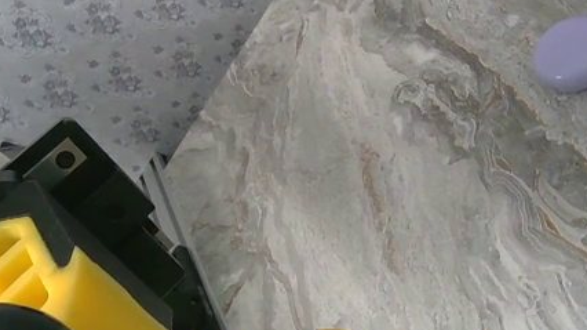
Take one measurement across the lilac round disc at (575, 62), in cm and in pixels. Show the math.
Real size ~ 4.7 cm
Edges: (575, 18), (575, 91)
Size in pixels = 91 - 18 = 73 px
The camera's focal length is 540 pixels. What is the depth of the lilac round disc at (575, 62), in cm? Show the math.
Depth = focal length * real size / size in pixels = 540 * 4.7 / 73 = 34.8 cm
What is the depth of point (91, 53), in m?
0.703
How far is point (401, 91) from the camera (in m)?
0.459
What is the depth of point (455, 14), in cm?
44.5
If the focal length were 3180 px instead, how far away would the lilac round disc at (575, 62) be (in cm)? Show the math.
Depth = focal length * real size / size in pixels = 3180 * 4.7 / 73 = 204.7 cm
